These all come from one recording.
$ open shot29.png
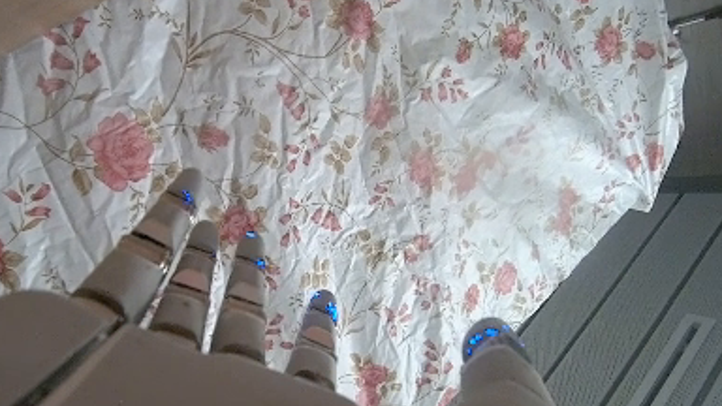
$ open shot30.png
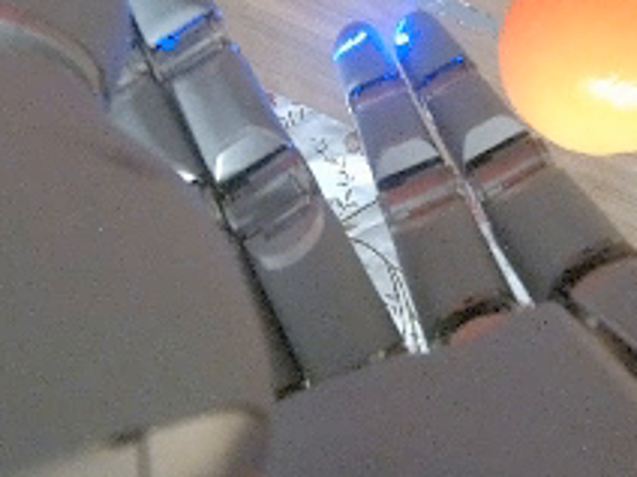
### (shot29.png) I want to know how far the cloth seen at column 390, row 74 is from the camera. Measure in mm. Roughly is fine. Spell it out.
Seven hundred two millimetres.

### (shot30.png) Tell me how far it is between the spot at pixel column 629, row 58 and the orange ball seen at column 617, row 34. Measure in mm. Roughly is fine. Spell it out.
Eight millimetres.

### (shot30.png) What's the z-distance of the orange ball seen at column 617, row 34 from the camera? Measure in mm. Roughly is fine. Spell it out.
Two hundred seven millimetres.

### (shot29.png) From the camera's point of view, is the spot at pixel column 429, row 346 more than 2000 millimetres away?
No.

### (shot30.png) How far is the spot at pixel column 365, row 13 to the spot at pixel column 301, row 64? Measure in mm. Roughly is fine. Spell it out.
One hundred forty millimetres.

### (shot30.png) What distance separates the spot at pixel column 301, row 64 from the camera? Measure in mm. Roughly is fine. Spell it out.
Five hundred twenty-four millimetres.

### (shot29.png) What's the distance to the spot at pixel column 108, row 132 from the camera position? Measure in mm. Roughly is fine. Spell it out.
Four hundred seventy-nine millimetres.

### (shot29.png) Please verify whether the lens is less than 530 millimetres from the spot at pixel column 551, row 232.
No.

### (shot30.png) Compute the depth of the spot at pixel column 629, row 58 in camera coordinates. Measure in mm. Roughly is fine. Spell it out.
Two hundred eight millimetres.

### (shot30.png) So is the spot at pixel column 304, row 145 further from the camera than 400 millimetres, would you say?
Yes.

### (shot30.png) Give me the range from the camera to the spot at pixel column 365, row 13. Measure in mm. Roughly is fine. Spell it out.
Three hundred ninety millimetres.

